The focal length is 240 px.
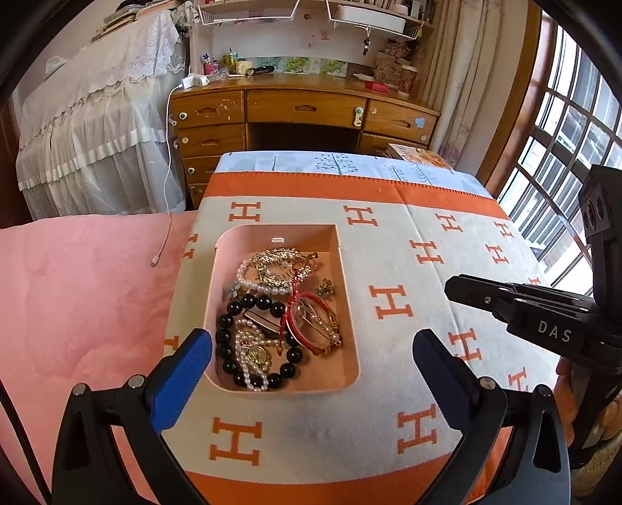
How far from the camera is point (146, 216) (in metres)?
0.507

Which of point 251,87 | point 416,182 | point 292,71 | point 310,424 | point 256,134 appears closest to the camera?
point 310,424

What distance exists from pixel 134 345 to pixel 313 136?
1.079 m

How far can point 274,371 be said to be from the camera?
20.7 cm

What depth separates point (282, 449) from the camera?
0.163m

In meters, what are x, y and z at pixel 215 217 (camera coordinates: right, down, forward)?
(-0.138, -0.068, 0.329)

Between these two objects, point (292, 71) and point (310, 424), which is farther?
point (292, 71)

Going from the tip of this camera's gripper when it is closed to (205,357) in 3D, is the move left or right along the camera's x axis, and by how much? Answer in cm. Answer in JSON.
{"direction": "left", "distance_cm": 4.9}

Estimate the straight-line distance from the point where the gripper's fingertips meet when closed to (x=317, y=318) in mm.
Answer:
97

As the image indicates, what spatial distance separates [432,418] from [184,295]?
303 millimetres

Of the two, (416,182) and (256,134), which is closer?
(416,182)

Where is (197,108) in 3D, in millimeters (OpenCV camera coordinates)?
(-472, -655, 769)

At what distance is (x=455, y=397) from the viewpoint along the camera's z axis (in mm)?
64

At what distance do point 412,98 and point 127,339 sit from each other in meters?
1.358

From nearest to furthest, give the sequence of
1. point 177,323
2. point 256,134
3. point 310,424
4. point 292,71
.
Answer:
point 310,424 → point 177,323 → point 256,134 → point 292,71

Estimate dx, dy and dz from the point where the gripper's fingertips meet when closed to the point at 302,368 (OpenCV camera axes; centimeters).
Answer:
(-0.7, 6.5, 8.2)

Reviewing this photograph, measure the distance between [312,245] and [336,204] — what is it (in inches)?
4.40

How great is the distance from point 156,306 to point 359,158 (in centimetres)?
51.1

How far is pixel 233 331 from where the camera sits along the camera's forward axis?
0.724 ft

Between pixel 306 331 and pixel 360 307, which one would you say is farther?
pixel 360 307

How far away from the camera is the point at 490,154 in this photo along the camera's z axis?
695mm

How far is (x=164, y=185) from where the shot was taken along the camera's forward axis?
3.241 feet

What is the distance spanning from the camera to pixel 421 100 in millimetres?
899

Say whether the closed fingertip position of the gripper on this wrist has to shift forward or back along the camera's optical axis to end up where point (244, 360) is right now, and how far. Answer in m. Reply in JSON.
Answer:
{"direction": "forward", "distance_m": 0.071}

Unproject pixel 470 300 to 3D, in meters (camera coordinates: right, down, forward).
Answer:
(0.113, 0.025, 0.138)

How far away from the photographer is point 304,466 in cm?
15.4

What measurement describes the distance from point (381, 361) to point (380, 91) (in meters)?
1.109
